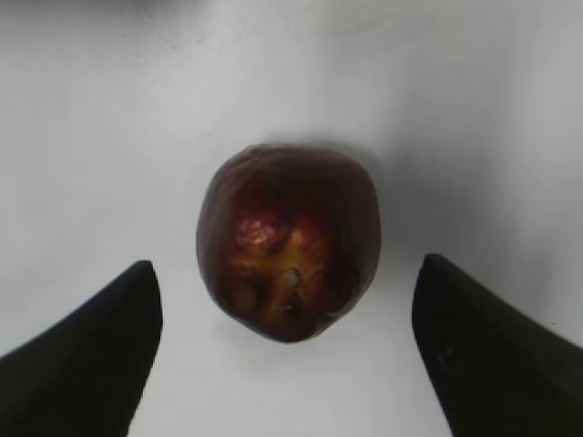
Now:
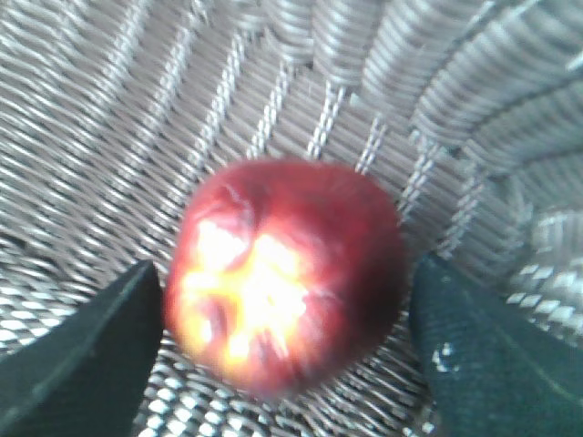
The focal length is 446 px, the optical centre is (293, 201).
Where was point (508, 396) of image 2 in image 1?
on the gripper
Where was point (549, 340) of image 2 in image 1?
on the gripper
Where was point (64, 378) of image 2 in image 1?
on the gripper
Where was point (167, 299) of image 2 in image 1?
moved
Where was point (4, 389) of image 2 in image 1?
on the gripper
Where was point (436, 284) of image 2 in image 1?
on the gripper
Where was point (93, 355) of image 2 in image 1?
on the gripper
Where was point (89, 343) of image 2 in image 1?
on the gripper
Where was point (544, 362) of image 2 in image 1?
on the gripper
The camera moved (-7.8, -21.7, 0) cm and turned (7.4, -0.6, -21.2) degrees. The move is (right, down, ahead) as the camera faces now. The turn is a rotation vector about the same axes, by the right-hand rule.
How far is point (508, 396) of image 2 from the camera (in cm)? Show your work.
Match in image 1: it moves with the camera, so can't triangulate
Estimated depth ≈ 7.6 cm
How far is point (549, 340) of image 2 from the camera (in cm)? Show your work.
Match in image 1: it moves with the camera, so can't triangulate
Estimated depth ≈ 8.1 cm
